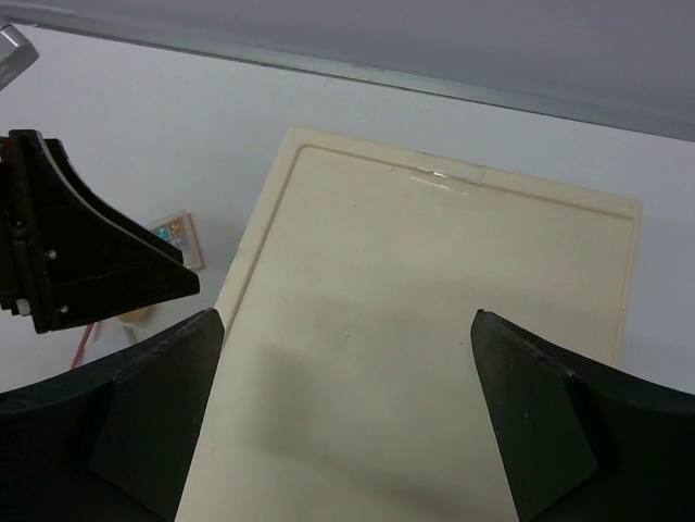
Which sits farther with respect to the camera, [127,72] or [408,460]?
[127,72]

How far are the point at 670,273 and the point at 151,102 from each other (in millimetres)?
609

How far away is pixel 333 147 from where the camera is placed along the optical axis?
0.21 meters

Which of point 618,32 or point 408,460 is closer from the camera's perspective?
point 408,460

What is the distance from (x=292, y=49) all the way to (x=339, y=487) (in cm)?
51.8

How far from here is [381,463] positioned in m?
0.17

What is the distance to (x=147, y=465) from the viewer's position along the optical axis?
0.315 ft

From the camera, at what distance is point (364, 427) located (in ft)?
0.57

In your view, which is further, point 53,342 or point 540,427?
point 53,342

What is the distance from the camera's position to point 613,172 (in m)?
0.44

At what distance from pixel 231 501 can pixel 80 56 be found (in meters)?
0.64

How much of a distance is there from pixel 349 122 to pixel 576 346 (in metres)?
0.39

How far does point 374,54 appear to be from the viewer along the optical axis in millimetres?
511

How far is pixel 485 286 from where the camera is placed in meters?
0.18

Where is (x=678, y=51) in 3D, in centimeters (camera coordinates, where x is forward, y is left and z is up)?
(38.3, -30.3, 18.8)

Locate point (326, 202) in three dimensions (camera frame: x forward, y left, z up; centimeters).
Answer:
(20.7, 0.8, 2.7)

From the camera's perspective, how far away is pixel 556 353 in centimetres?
9.8
